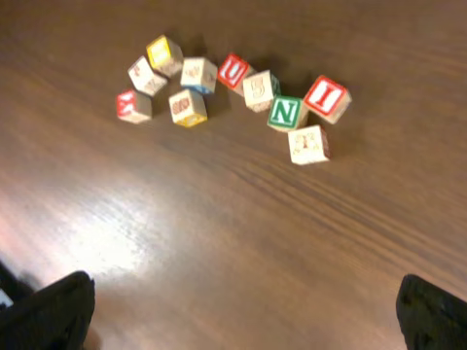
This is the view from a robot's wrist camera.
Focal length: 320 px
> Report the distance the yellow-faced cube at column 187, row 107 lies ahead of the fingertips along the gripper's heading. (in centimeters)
roughly 28.2cm
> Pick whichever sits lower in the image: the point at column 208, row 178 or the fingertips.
the fingertips
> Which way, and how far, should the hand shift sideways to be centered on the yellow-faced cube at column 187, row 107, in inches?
left 2.6in
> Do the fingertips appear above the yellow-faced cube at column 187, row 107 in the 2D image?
no
